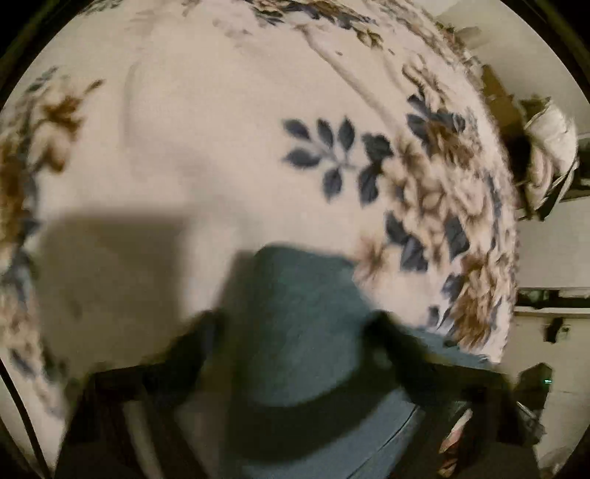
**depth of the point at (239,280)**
12.1cm.

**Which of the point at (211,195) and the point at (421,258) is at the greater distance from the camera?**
The point at (421,258).

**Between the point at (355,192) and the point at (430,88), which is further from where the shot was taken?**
The point at (430,88).

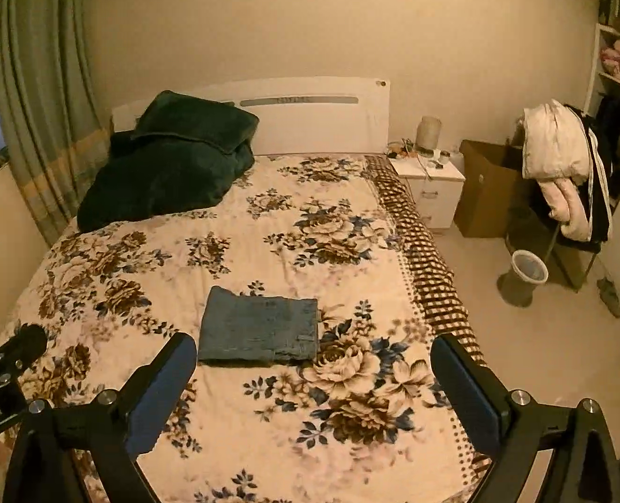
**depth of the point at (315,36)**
131.0cm.

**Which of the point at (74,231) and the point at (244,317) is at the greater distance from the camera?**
The point at (74,231).

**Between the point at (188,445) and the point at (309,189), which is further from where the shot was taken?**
The point at (309,189).

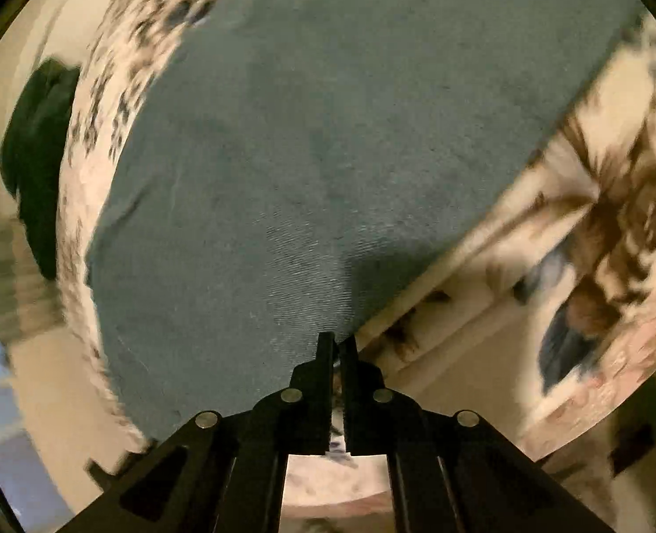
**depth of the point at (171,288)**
15.5cm.

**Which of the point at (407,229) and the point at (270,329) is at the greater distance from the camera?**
The point at (270,329).

